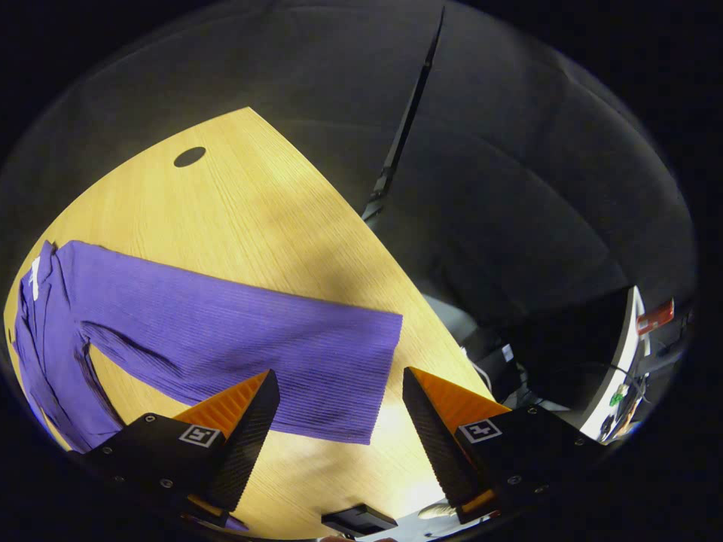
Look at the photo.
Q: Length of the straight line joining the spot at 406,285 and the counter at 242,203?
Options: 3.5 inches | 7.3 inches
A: 7.3 inches
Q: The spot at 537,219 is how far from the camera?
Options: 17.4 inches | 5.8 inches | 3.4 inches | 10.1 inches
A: 17.4 inches
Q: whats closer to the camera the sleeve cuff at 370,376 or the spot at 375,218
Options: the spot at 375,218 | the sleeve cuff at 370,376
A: the sleeve cuff at 370,376
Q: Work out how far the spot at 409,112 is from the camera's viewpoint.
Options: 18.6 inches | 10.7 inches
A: 18.6 inches
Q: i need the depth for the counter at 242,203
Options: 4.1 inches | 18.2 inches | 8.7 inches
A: 8.7 inches
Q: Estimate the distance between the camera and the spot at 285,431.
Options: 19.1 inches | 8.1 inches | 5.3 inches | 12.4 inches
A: 5.3 inches
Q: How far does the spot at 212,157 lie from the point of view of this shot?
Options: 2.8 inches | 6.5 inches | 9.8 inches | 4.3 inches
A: 9.8 inches
